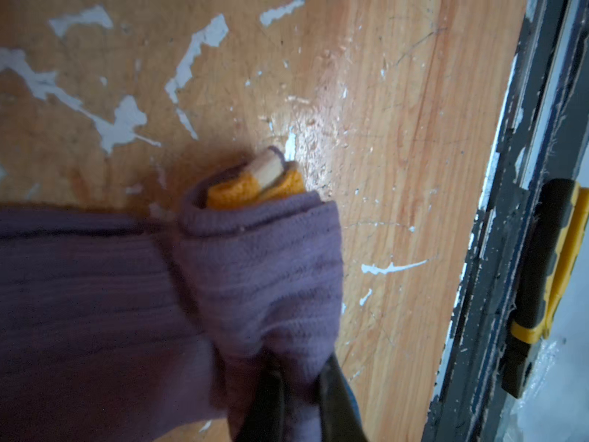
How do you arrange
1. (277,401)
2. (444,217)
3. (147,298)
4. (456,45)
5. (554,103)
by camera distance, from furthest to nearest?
1. (554,103)
2. (444,217)
3. (456,45)
4. (147,298)
5. (277,401)

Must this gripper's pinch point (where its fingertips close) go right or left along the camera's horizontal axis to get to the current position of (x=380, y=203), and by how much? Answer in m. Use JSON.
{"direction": "right", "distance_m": 0.044}

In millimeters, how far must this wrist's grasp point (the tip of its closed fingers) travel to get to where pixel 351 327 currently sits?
54

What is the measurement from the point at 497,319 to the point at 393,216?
158 millimetres

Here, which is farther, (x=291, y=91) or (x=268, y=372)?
(x=291, y=91)

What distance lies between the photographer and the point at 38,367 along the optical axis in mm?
79

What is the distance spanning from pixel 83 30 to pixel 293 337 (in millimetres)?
103

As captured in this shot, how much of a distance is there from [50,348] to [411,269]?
16.2cm

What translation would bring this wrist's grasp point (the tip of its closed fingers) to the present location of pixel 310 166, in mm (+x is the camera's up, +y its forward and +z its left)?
(70, 12, -7)

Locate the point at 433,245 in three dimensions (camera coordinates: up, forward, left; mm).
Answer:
(-14, 152, -86)

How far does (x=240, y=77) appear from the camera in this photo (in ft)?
0.29

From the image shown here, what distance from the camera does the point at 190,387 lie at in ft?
0.32

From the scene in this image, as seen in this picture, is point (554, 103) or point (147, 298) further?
point (554, 103)

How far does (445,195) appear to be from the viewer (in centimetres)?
14.6

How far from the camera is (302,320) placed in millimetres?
76

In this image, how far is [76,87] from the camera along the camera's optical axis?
0.236 feet

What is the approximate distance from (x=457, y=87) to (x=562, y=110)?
4.72 inches

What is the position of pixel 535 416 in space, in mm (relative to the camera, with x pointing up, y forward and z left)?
(-213, 292, -280)

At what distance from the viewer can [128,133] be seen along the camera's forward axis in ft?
0.26

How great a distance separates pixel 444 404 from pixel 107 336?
0.806 ft

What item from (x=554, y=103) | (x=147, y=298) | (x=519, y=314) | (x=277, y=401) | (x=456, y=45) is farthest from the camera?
(x=519, y=314)

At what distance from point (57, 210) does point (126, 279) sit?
28 millimetres

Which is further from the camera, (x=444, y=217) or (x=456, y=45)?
(x=444, y=217)

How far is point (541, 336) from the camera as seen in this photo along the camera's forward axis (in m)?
0.21

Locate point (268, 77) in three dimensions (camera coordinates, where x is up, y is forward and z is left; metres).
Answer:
(0.051, 0.092, 0.010)

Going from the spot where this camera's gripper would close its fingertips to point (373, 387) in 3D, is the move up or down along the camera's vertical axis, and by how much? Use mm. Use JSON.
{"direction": "down", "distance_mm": 50}

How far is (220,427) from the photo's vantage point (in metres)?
0.12
